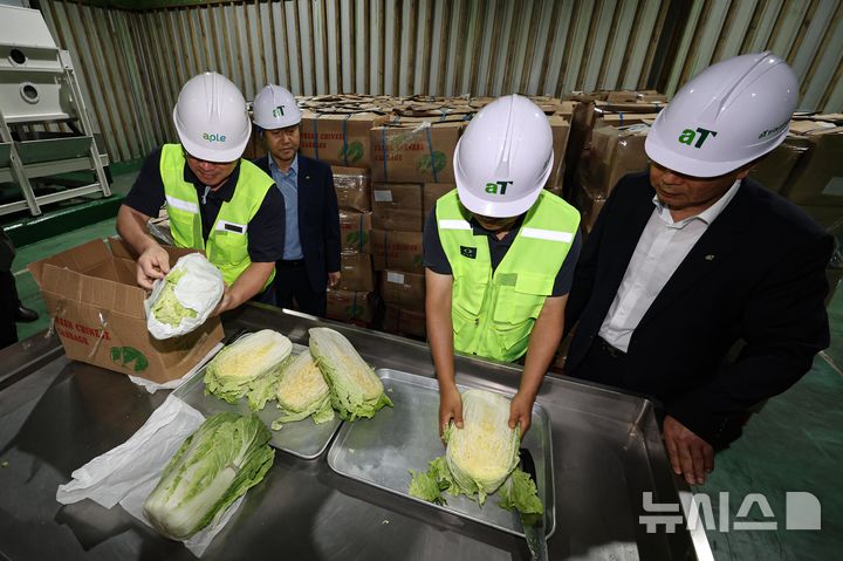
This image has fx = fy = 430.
Could you tell me the width of the cardboard box at column 114, row 314?
1. 232 mm 2. 376 mm 3. 143 mm
-> 2
Width of the white hard hat at column 725, row 116 please.
1. 127 mm 2. 192 mm
-> 2
How much is the distance from the cardboard box at column 114, row 314 to the metal tray at column 422, row 444?
1. 415 mm 2. 1019 mm 3. 650 mm
-> 3
What's the overall length of the white hard hat at column 725, row 116?
1. 217 mm 2. 451 mm 3. 313 mm
-> 3
